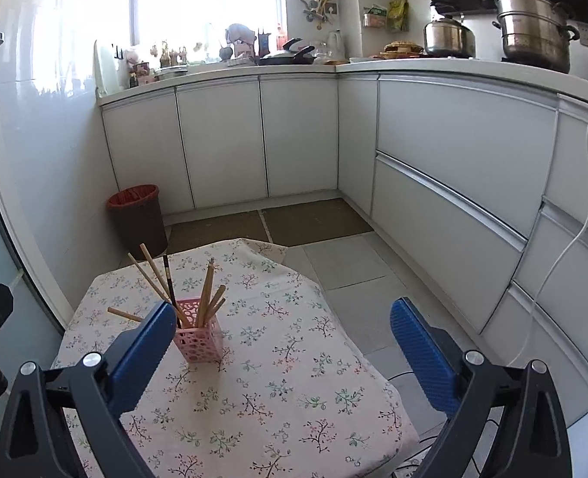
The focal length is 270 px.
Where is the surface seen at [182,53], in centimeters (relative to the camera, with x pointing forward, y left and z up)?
(135.6, 74.4, 124.0)

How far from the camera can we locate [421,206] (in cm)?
82.5

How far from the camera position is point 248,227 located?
1.339 meters

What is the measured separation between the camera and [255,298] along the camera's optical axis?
57.1cm

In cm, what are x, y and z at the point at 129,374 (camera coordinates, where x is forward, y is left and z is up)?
(6.7, 5.3, -4.5)

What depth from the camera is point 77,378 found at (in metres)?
0.052

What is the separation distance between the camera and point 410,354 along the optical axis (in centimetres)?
9.4

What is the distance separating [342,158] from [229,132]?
60.7cm

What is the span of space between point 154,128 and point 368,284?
3.872ft

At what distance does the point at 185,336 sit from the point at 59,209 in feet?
2.339

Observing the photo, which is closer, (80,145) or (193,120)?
(80,145)

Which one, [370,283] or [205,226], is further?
[205,226]

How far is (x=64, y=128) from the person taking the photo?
2.118 ft

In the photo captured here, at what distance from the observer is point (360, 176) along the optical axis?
3.965 ft

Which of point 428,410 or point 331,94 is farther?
point 331,94

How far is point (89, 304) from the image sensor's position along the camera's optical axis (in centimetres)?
52.7

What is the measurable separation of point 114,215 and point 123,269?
50.1 centimetres
